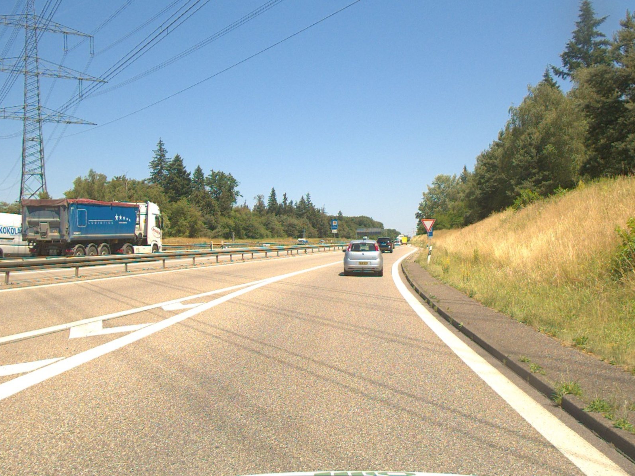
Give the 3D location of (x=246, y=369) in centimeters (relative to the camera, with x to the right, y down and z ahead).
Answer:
(-82, 145, 743)

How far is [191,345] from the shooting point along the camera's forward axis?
29.9 ft

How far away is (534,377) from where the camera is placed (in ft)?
23.2

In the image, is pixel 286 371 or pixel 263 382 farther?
pixel 286 371

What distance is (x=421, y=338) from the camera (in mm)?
10134

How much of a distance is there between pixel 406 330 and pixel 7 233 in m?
30.1

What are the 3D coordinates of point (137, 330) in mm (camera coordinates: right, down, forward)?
(-2922, 1435, 10480)

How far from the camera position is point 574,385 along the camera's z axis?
618 centimetres

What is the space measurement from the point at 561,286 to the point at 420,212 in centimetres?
3836

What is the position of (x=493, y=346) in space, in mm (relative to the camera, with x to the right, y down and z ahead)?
(2480, 1456, 8972)

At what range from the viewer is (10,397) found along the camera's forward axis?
19.5ft

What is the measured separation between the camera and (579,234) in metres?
20.0

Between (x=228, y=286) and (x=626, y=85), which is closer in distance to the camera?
(x=228, y=286)

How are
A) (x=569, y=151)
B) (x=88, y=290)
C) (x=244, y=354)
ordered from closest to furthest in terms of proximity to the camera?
(x=244, y=354) < (x=88, y=290) < (x=569, y=151)

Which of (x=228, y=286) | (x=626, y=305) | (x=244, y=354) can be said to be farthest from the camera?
(x=228, y=286)

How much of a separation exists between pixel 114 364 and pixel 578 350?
5762mm

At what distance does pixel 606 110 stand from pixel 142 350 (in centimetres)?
3630

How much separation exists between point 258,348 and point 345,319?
149 inches

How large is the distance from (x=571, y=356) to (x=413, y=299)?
891 centimetres

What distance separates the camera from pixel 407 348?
9.28m

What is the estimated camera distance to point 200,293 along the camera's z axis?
17.8 meters

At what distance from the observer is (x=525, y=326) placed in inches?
410
